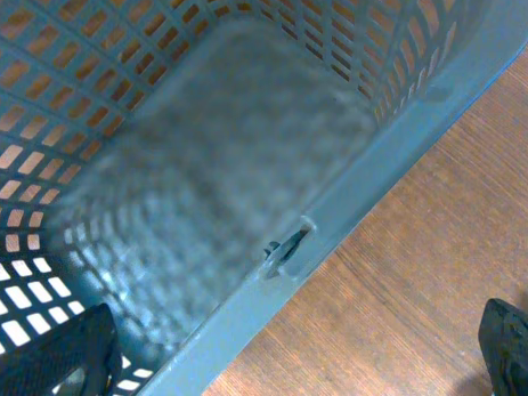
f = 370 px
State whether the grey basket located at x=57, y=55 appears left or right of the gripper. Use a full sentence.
With respect to the fingers, the grey basket located at x=57, y=55 is located on the left.
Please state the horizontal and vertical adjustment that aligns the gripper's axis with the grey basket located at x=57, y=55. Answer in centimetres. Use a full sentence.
The in-plane displacement from the gripper axis to the grey basket located at x=57, y=55 amounts to 19.4 centimetres to the left and 4.1 centimetres up.
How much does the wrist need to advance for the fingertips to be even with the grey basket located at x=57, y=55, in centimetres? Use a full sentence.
The approach depth from the fingertips to the grey basket located at x=57, y=55 is about 23.8 centimetres.
